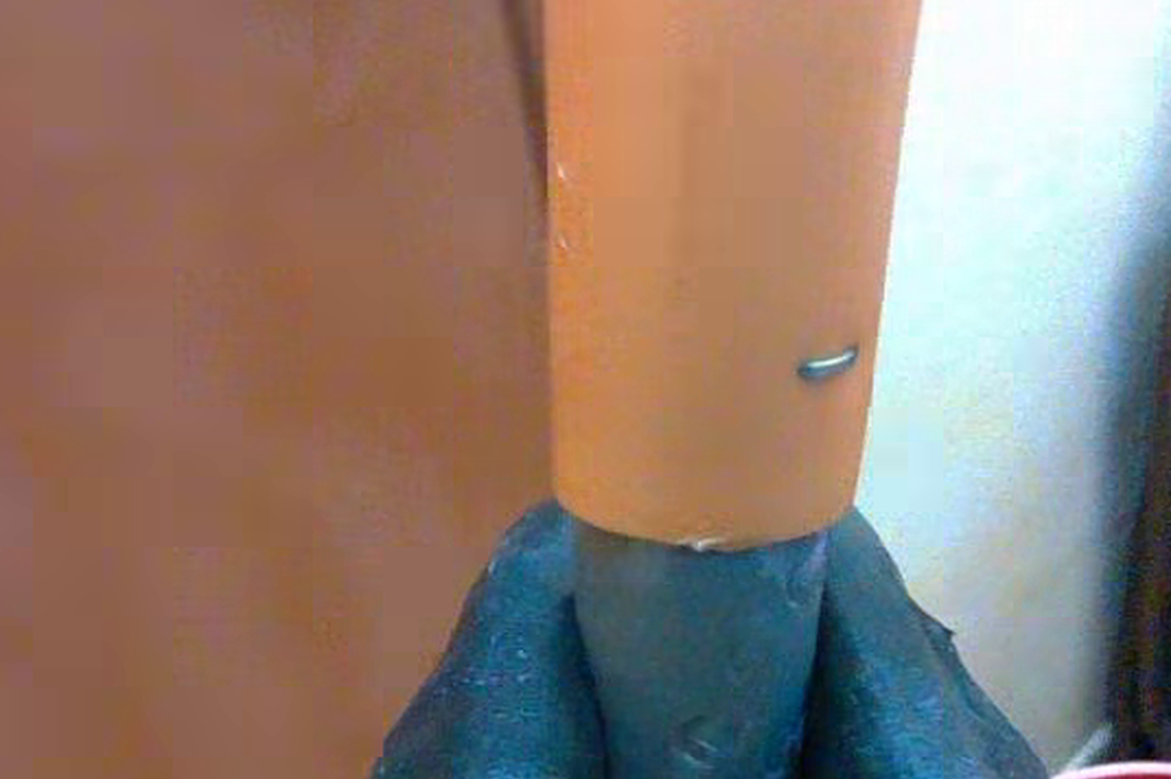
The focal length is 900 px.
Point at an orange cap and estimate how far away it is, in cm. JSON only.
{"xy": [727, 248], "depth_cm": 5.5}
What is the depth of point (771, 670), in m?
0.066
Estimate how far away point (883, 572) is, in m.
0.075
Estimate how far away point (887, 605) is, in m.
0.072
